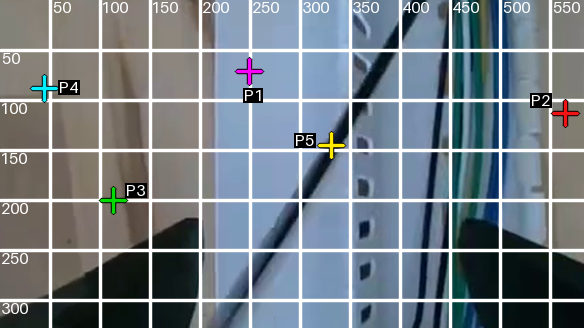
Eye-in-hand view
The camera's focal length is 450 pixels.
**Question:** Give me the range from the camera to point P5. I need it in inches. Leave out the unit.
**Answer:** 6.6

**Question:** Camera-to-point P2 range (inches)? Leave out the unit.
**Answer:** 7.4

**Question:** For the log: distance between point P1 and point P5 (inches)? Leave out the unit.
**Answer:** 1.6

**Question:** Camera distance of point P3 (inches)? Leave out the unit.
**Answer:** 6.1

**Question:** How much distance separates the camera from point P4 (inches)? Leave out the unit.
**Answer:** 6.1

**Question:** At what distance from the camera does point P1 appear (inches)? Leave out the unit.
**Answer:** 6.5

